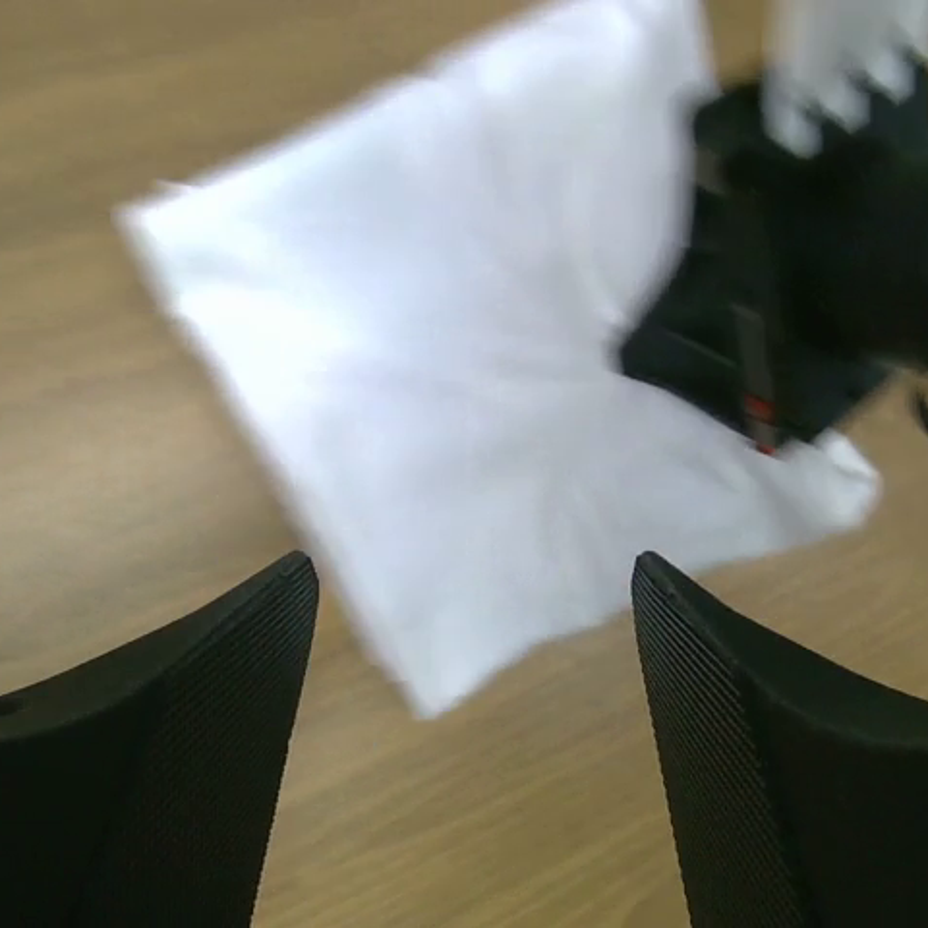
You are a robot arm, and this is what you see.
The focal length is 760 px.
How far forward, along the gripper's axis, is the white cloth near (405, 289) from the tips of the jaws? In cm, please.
17.6 centimetres

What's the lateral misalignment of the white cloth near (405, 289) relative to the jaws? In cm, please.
3.3 centimetres left

